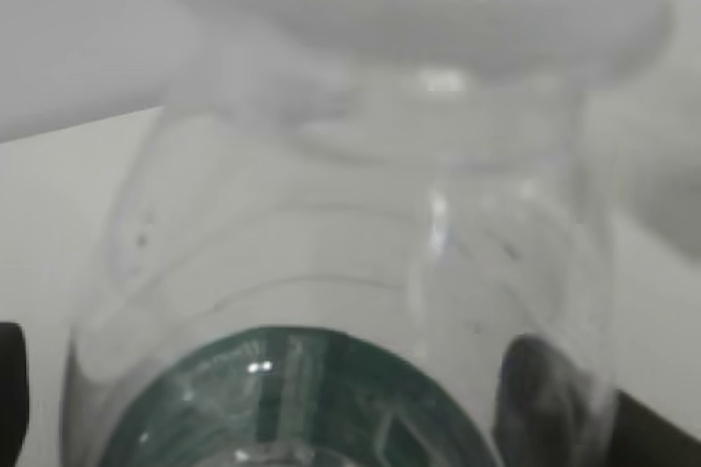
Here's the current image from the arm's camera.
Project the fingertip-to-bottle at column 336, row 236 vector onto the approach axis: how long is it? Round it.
5 inches
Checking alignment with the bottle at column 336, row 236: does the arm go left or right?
right
